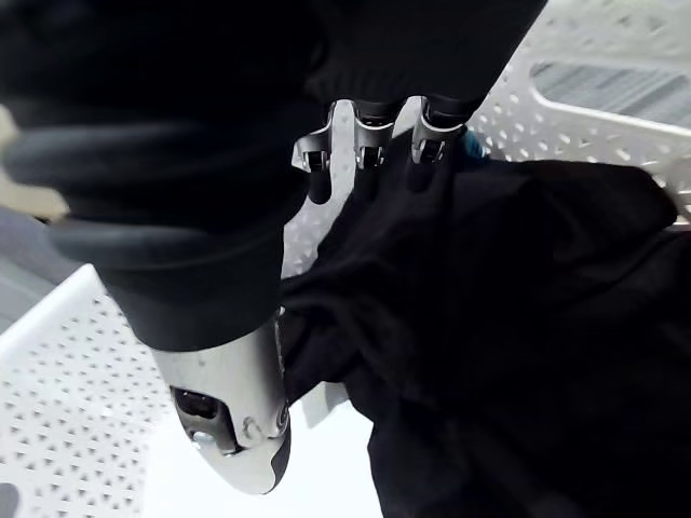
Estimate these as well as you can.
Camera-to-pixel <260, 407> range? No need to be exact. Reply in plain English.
Its depth is about 3 inches.
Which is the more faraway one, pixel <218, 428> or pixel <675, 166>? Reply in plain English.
Pixel <675, 166> is the farther one.
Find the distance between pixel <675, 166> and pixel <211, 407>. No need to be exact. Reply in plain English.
Just about 10 inches.
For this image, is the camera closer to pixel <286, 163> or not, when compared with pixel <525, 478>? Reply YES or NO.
YES
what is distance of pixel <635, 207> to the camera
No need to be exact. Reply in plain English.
7 inches, roughly.
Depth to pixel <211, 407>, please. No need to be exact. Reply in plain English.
Maybe 3 inches.
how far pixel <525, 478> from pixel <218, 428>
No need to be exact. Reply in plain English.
About 6 inches.
